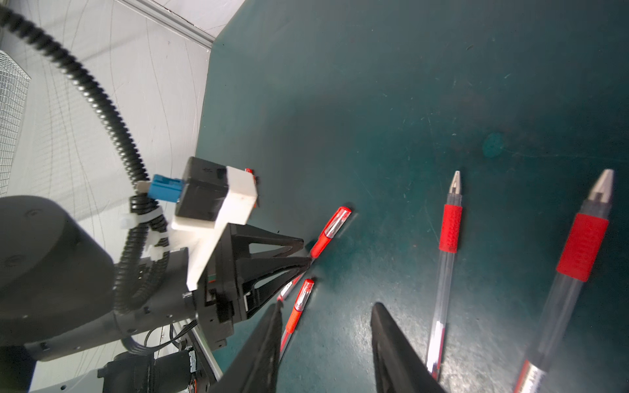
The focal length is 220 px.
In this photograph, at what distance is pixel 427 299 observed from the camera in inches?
6.33

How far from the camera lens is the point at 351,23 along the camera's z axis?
26.2cm

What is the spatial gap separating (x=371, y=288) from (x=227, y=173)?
14.8cm

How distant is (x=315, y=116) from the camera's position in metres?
0.283

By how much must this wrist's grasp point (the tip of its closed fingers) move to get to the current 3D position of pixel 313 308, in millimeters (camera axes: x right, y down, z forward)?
(-9, 67, 143)

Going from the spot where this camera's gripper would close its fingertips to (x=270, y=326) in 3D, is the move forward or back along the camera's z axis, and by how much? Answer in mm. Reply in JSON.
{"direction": "back", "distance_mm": 17}

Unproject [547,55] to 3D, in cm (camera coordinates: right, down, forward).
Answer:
(13.7, -7.8, 13.4)

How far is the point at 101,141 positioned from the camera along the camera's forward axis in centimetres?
56.4

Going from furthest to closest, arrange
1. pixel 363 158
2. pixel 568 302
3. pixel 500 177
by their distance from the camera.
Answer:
pixel 363 158 → pixel 500 177 → pixel 568 302

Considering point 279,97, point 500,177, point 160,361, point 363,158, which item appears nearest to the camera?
point 500,177

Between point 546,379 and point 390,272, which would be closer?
point 546,379

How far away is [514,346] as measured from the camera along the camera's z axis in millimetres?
125

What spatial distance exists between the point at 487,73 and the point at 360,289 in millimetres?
185

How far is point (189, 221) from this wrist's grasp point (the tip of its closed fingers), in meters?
0.107

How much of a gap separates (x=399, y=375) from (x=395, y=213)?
137 millimetres

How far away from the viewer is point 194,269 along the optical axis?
16.3 centimetres

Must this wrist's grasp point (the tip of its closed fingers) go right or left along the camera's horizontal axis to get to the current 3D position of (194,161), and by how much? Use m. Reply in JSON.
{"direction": "left", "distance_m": 0.088}

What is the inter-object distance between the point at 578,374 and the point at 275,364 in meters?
0.146

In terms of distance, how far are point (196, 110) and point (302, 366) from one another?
72.9 cm

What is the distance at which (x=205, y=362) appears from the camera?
1.306 ft

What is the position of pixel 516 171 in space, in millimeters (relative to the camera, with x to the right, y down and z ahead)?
(120, -12, 136)

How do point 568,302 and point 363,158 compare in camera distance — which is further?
point 363,158

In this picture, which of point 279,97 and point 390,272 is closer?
point 390,272

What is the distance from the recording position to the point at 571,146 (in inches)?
4.78

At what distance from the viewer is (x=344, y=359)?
0.202 metres

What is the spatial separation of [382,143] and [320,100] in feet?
0.378

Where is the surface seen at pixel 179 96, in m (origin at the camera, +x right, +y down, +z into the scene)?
(-0.435, -0.272, 0.673)
